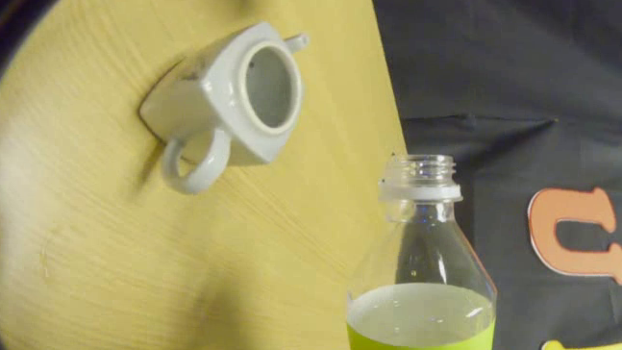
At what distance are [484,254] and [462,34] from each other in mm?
797

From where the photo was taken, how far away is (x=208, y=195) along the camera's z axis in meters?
0.216

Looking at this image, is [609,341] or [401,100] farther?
[401,100]

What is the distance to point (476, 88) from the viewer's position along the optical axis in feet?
3.026

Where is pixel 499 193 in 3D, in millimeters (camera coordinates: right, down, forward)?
(516, 48, 736)

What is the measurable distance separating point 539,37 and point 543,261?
2.806 ft

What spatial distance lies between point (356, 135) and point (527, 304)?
546 millimetres

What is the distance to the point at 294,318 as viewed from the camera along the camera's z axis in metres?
0.281

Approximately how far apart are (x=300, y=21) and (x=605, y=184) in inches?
40.77

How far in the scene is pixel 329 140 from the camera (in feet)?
1.406

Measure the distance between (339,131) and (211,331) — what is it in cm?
35.7

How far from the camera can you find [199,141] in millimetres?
150

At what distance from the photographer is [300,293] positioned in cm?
30.4

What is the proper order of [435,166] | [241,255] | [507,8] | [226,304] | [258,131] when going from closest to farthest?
1. [435,166]
2. [258,131]
3. [226,304]
4. [241,255]
5. [507,8]

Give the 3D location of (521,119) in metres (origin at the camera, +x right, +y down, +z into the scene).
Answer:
(0.742, -0.267, 0.929)

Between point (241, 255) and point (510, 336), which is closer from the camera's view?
point (241, 255)

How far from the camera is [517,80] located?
85.3 cm

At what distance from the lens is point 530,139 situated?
87.7 cm

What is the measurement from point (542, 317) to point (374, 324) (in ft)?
2.133

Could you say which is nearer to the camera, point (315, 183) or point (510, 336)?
point (315, 183)

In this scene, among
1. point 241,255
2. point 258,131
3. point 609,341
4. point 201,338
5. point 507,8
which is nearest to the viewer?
point 258,131

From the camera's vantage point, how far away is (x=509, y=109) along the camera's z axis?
3.029 ft

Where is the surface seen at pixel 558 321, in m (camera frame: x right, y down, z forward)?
(0.508, 0.355, 0.427)
